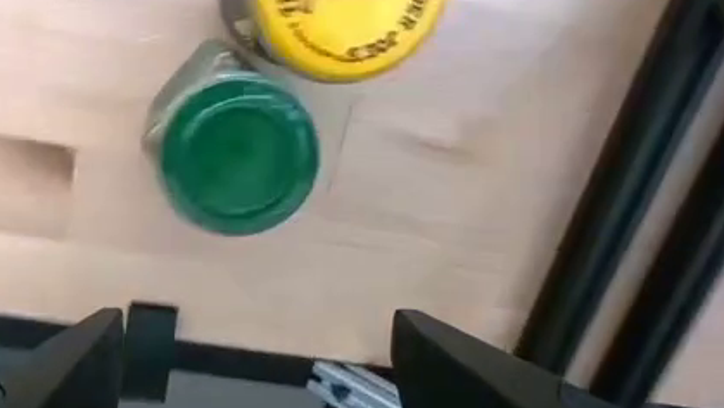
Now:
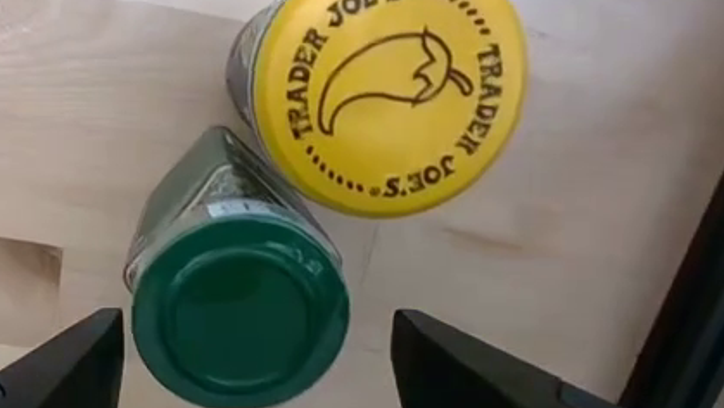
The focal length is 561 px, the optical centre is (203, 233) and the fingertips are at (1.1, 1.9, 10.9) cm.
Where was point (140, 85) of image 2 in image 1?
[146, 3]
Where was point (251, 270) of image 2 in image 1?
[246, 117]
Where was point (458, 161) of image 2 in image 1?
[400, 35]
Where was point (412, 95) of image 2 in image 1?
out of view
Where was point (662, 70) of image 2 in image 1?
[580, 3]
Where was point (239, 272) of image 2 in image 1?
[237, 118]
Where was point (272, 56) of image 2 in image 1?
out of view
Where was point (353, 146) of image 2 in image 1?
[325, 22]
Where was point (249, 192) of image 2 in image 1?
[245, 68]
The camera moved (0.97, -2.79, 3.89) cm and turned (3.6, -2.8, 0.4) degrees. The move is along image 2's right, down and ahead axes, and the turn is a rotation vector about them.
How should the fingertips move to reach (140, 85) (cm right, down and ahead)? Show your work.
Same point in image 1: (146, 3)
Lens distortion: small
With the camera's turn undone = (146, 3) rotated by (-3.6, 2.8, -0.4) degrees = (173, 44)
Shift in y = 44 - 85 = -41 px
Pixels from centre = 44 - 233 = -189 px
Depth = (focal length × move down - pixels from centre × move ahead) / shift = (561 × (-2.79) - (-189) × 3.89) / (-41) = (-1565.19 - (-735.21)) / (-41) = -829.98 / (-41) = 20.2 cm
Right of the camera = (x - centre x) × depth / focal length = (140 - 203) × 20.2 / 561 = -2.3 cm
Down from the camera = (y - centre y) × depth / focal length = (85 - 233) × 20.2 / 561 = -5.3 cm
Offset = (right, down, depth) - fingertips = (-2.3, -5.3, 20.2) - (1.1, 1.9, 10.9) = (-3.4, -7.2, 9.3) cm
Would closing now pinch that exact spot? no
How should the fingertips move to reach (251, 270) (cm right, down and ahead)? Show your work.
Same point in image 1: (246, 117)
Lens distortion: small
With the camera's turn undone = (246, 117) rotated by (-3.6, 2.8, -0.4) degrees = (272, 152)
Shift in y = 152 - 270 = -118 px
Pixels from centre = 152 - 233 = -81 px
Depth = (focal length × move down - pixels from centre × move ahead) / shift = (561 × (-2.79) - (-81) × 3.89) / (-118) = (-1565.19 - (-315.09)) / (-118) = -1250.1 / (-118) = 10.6 cm
Right of the camera = (x - centre x) × depth / focal length = (251 - 203) × 10.6 / 561 = 0.9 cm
Down from the camera = (y - centre y) × depth / focal length = (270 - 233) × 10.6 / 561 = 0.7 cm
Offset = (right, down, depth) - fingertips = (0.9, 0.7, 10.6) - (1.1, 1.9, 10.9) = (-0.2, -1.2, -0.3) cm
Would closing now pinch that exact spot? maybe
